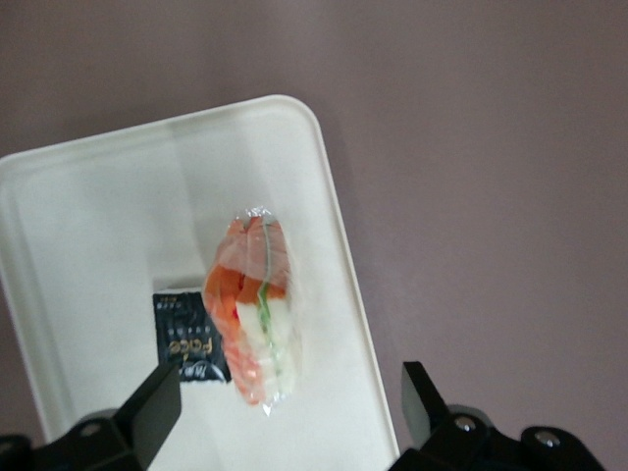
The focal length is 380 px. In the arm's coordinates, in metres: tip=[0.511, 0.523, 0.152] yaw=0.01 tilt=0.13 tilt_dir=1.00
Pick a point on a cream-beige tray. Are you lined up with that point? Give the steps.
Cream-beige tray: pixel (99, 225)
Spot straight below the gripper: (294, 315)
Offset right in the image ≈ -0.153 m
Offset up in the image ≈ 0.063 m
Image right, in the arm's axes = (cos(yaw), sin(yaw)) = (cos(0.01), sin(0.01)) = (1.000, 0.010)
Image up, in the arm's axes = (-sin(yaw), cos(yaw)) = (-0.010, 1.000)
Move = offset right * image right + offset up * image up = -0.153 * (1.000, 0.010) + 0.063 * (-0.010, 1.000) = (-0.154, 0.061) m
Goal = tip + move = (0.511, 0.523) + (-0.154, 0.061) = (0.357, 0.584) m
Length of the move = sqrt((-0.154)^2 + 0.061^2) = 0.166 m
Lined up (within 0.02 m)? 0.166 >= 0.02, so no
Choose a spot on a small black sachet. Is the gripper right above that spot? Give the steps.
Small black sachet: pixel (185, 341)
Spot straight below the gripper: (294, 315)
Offset right in the image ≈ -0.081 m
Offset up in the image ≈ -0.025 m
Image right, in the arm's axes = (cos(yaw), sin(yaw)) = (cos(0.01), sin(0.01)) = (1.000, 0.010)
Image up, in the arm's axes = (-sin(yaw), cos(yaw)) = (-0.010, 1.000)
Move = offset right * image right + offset up * image up = -0.081 * (1.000, 0.010) + (-0.025) * (-0.010, 1.000) = (-0.081, -0.026) m
Goal = tip + move = (0.511, 0.523) + (-0.081, -0.026) = (0.430, 0.497) m
Length of the move = sqrt((-0.081)^2 + (-0.026)^2) = 0.085 m
Lined up (within 0.02 m)? 0.085 >= 0.02, so no
